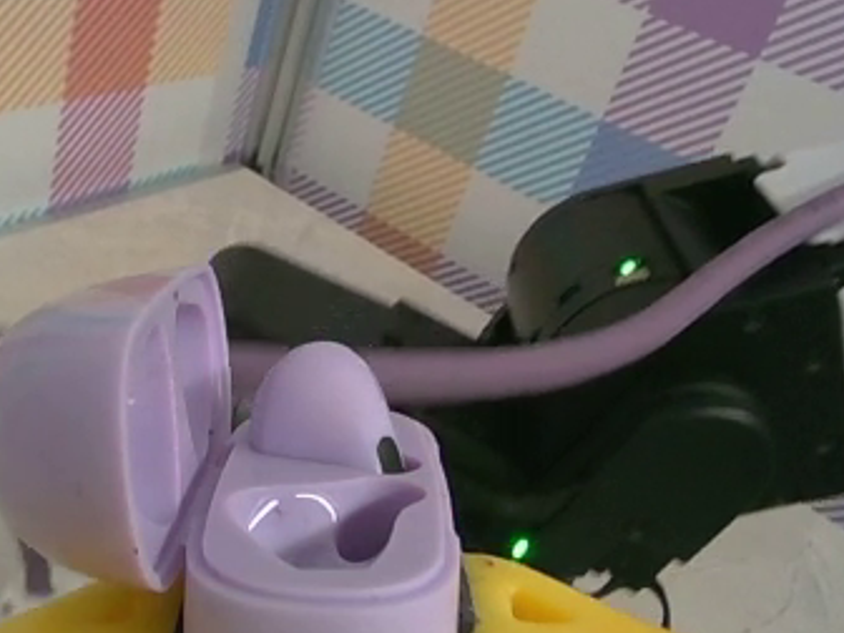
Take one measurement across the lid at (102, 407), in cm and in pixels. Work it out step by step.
True span ≈ 2.2 cm
Edge pixels: (93, 288), (115, 581)
Span in the image = sqrt((115 - 93)^2 + (581 - 288)^2) = 294 px
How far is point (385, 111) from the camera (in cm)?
90.5
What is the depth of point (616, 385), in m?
0.204
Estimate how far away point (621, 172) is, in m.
0.784
